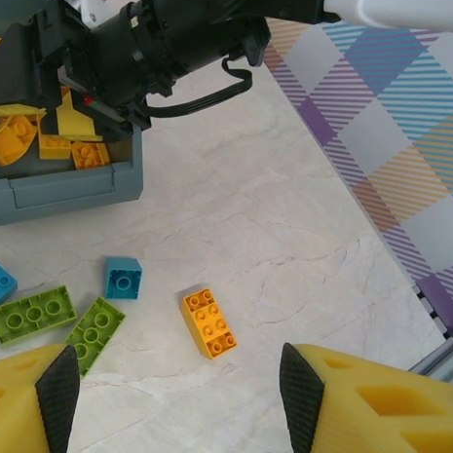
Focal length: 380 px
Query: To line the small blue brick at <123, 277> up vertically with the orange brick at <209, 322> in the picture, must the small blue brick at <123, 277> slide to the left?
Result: No
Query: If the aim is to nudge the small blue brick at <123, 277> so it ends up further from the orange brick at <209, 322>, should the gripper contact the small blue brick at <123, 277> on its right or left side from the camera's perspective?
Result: Right
